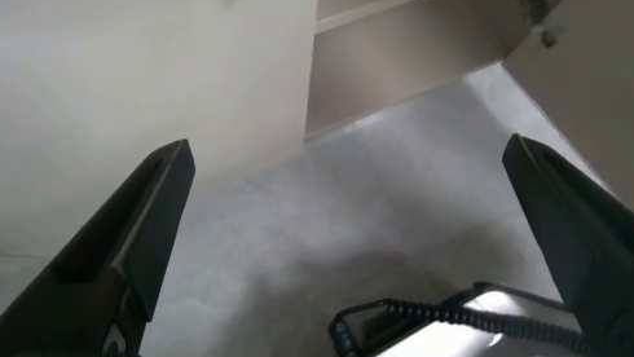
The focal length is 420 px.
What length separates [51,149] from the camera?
14.83 inches

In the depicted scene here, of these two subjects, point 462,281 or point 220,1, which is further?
point 462,281

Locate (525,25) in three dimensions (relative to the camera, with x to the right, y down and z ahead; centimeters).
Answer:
(32.4, -23.8, 64.4)

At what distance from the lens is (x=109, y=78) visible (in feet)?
1.082

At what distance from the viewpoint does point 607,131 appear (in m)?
0.615

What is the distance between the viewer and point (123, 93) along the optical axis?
0.356m

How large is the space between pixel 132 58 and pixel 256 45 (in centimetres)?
11.0

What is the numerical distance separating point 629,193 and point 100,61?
2.399ft

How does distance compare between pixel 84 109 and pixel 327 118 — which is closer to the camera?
pixel 84 109

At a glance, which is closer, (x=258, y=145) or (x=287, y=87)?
(x=287, y=87)

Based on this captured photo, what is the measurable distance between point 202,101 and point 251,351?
0.431 m

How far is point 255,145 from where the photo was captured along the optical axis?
61.1 cm

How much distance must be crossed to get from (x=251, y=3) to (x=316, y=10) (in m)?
0.069

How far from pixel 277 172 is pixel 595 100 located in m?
0.506

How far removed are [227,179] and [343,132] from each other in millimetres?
229

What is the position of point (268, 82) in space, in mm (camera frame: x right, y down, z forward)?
(-52, -105, 457)

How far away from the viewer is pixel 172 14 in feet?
0.977

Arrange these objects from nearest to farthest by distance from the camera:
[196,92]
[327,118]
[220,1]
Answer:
[220,1] → [196,92] → [327,118]

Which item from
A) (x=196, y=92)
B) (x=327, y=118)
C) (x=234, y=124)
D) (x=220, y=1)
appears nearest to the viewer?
(x=220, y=1)

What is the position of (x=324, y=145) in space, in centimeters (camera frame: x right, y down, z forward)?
(1.3, -6.0, 76.9)

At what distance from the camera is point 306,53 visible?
17.27 inches

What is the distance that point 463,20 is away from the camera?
0.727 metres

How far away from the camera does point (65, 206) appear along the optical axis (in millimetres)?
489
